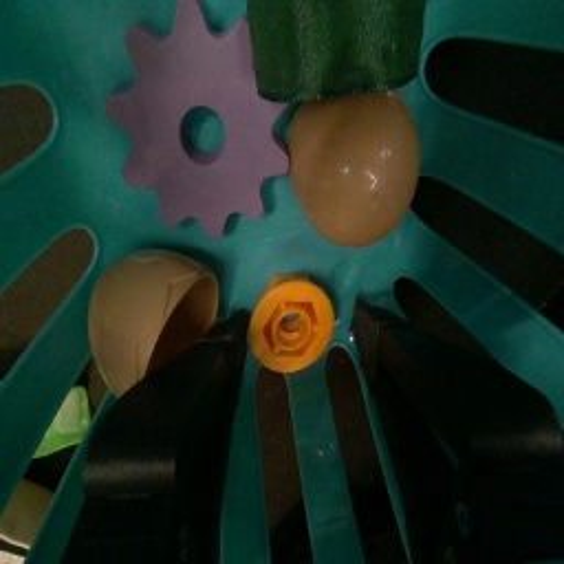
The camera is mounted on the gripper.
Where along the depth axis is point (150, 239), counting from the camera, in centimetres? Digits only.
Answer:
12.5
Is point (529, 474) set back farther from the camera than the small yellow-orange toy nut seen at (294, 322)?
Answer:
no
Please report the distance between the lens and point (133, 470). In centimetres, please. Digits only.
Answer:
7.0
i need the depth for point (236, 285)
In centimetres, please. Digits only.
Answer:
13.7
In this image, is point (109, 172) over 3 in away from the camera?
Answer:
yes
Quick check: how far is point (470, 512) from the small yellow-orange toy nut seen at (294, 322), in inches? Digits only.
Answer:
3.1
